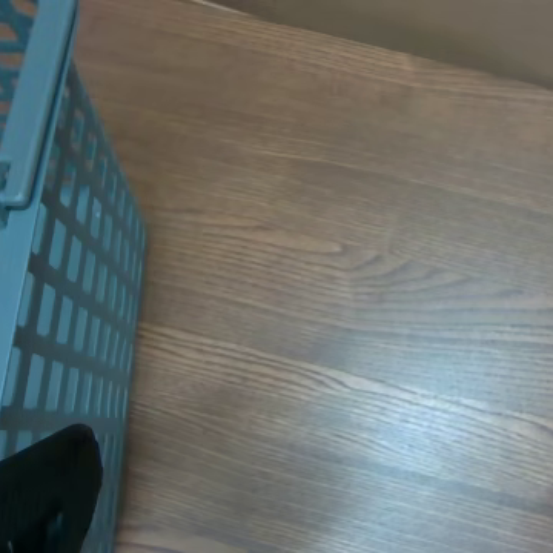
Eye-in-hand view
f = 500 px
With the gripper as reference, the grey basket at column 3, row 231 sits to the left.
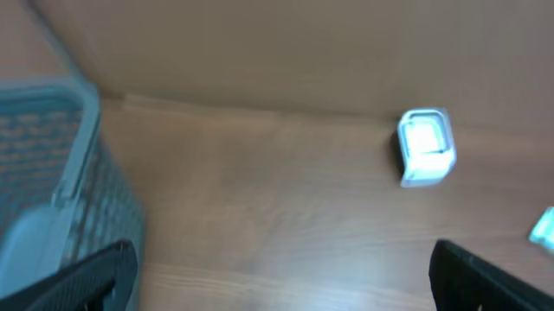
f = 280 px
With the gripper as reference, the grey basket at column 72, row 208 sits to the left.
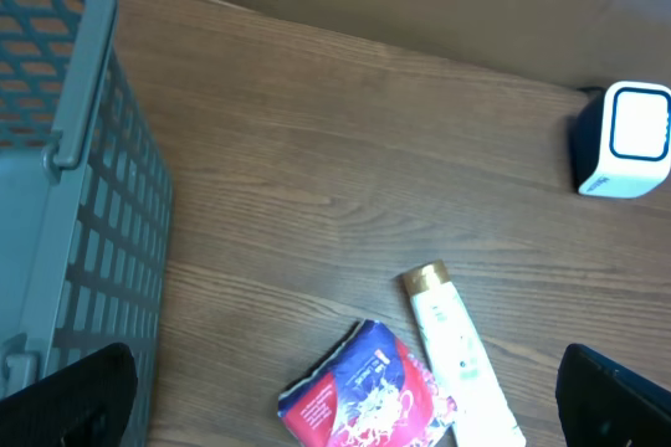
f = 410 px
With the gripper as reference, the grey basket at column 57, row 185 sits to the left.
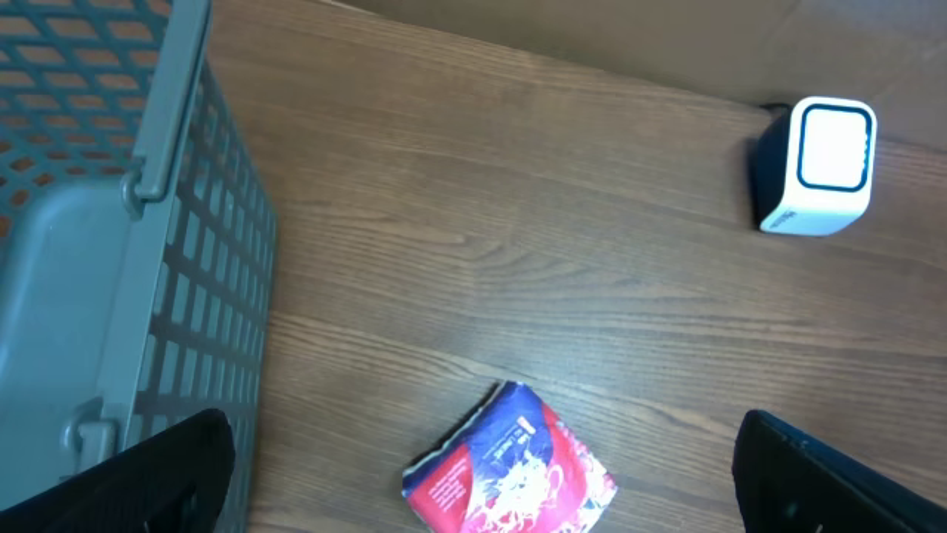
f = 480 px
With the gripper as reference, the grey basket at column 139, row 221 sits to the left.
